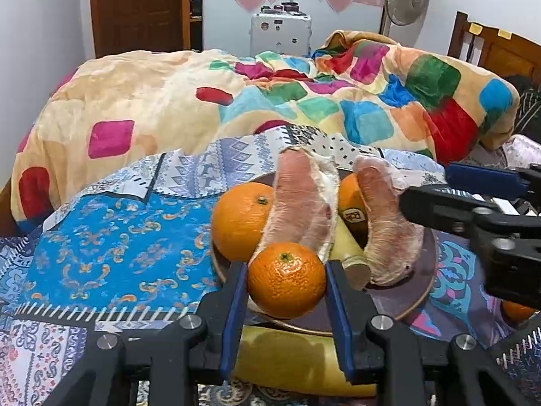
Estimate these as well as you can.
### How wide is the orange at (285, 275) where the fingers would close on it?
3.1 cm

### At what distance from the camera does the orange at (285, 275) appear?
10.4 cm

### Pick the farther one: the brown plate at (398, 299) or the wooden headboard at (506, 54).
the wooden headboard

